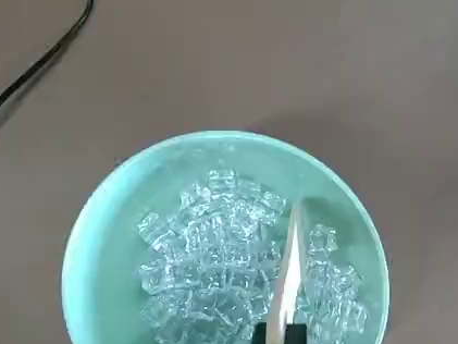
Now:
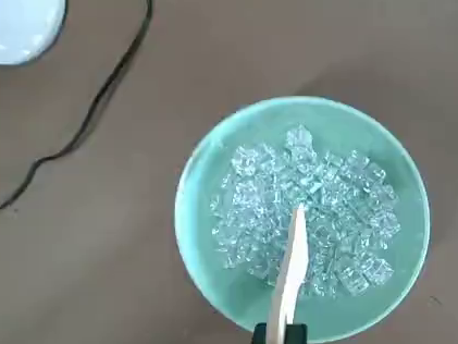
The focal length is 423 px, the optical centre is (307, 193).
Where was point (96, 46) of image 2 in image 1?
[15, 33]
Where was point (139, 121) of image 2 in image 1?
[54, 131]
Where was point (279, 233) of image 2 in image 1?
[203, 293]
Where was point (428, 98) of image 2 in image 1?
[400, 156]
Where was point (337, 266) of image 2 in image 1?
out of view
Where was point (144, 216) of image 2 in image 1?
[39, 247]
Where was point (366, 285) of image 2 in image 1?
out of view
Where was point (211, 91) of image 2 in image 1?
[149, 110]
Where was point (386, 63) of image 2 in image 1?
[359, 110]
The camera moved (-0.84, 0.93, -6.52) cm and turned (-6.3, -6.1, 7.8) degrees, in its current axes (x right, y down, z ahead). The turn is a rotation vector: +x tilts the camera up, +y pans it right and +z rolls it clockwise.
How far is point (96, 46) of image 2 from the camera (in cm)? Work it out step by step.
In image 1: (15, 33)
Lens distortion: small
With the camera's turn undone = (15, 33) rotated by (6.3, 6.1, -7.8) degrees = (46, 29)
Parallax in x = 46 - 96 = -50 px
Pixels from centre = 46 - 307 = -261 px
Depth = (focal length · move right - pixels from centre · move ahead) / parallax = (423 · (-0.84) - (-261) · (-6.52)) / (-50) = (-355.32 - 1701.72) / (-50) = -2057.04 / (-50) = 41.1 cm
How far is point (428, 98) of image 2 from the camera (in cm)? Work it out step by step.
In image 1: (400, 156)
Lens distortion: small
With the camera's turn undone = (400, 156) rotated by (6.3, 6.1, -7.8) degrees = (441, 91)
Parallax in x = 441 - 428 = 13 px
Pixels from centre = 441 - 307 = 134 px
Depth = (focal length · move right - pixels from centre · move ahead) / parallax = (423 · (-0.84) - 134 · (-6.52)) / 13 = (-355.32 - (-873.68)) / 13 = 518.36 / 13 = 39.9 cm
